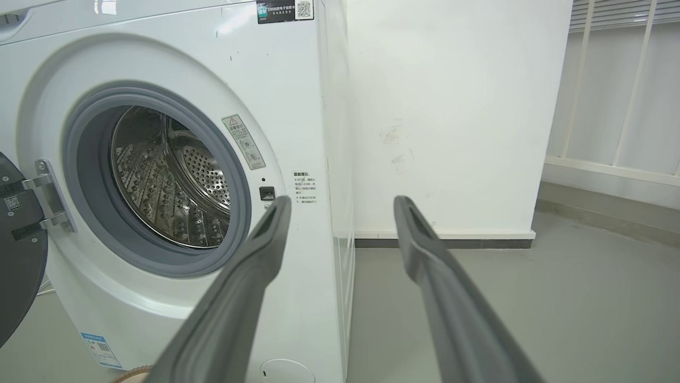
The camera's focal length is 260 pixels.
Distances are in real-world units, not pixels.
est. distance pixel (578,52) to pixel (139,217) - 72.3 inches.
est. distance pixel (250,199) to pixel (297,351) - 12.5 inches.
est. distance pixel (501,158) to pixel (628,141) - 31.1 inches.
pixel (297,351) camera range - 19.8 inches.
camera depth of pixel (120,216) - 20.9 inches.
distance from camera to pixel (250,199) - 16.4 inches.
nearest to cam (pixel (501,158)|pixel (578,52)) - Pixel (501,158).
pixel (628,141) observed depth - 44.9 inches.
